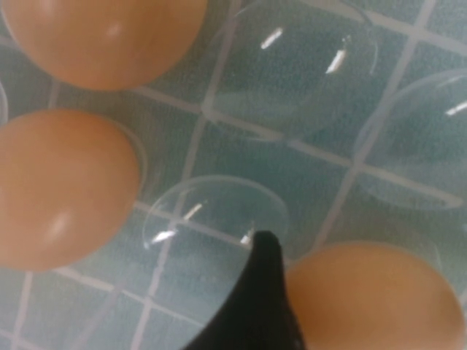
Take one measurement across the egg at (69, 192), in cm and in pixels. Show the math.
Actual size ≈ 4.3 cm
Opposite edges: (69, 110), (69, 263)
Size in the image = 263 − 110 = 153 px
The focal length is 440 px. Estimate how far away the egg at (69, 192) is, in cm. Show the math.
Depth = focal length × actual size / size in the image = 440 × 4.3 / 153 = 12.4 cm
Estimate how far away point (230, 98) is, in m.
0.132
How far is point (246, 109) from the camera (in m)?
0.132
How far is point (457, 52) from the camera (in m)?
0.115
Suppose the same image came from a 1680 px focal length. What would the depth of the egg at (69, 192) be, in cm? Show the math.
Depth = focal length × actual size / size in the image = 1680 × 4.3 / 153 = 47.2 cm
